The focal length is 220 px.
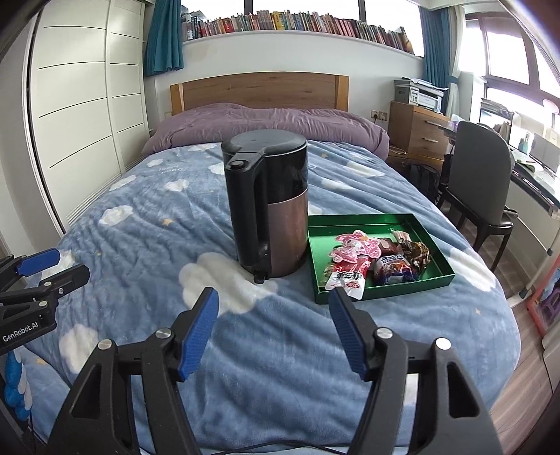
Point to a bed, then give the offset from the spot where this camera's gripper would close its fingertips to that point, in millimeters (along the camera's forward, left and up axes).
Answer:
[146, 224], offset (386, 345, 64)

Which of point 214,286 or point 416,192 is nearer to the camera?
point 214,286

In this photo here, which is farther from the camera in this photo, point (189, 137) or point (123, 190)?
point (189, 137)

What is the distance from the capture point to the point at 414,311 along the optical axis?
294 mm

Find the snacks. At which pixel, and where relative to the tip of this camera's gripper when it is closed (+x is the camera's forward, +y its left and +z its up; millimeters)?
(370,259), offset (245, -182, -10)

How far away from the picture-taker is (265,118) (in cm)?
121.4

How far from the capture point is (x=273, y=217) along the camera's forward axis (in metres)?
0.315

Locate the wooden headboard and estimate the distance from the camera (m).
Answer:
[258, 90], 1.500 m

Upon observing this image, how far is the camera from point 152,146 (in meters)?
1.180

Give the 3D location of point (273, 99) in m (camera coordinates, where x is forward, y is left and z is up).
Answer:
(1.545, -0.001, 1.123)

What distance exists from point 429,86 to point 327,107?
3.248 ft

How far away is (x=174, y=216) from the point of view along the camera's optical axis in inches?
21.31

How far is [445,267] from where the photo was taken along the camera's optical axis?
34.3 centimetres

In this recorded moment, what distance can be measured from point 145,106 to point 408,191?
85.56 inches

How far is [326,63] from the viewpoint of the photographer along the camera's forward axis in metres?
1.371

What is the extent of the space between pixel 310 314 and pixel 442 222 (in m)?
0.511

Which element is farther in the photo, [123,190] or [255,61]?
[255,61]

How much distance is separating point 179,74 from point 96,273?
1.887 metres

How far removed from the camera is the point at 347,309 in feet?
0.303

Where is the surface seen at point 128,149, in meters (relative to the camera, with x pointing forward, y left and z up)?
(1.340, 1.158, 0.681)
